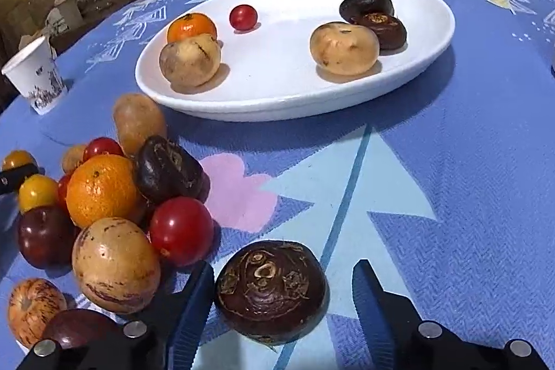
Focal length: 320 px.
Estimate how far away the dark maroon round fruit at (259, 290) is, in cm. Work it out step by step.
Actual span: about 4.1 cm
Edges: (216, 287), (325, 296)
Apparent span = sqrt((325 - 216)^2 + (296 - 287)^2) = 109 px
Depth = focal length * actual span / apparent span = 320 * 4.1 / 109 = 12.0 cm
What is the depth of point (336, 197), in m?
0.156
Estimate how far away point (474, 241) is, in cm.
12.4
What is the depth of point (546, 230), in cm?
11.6
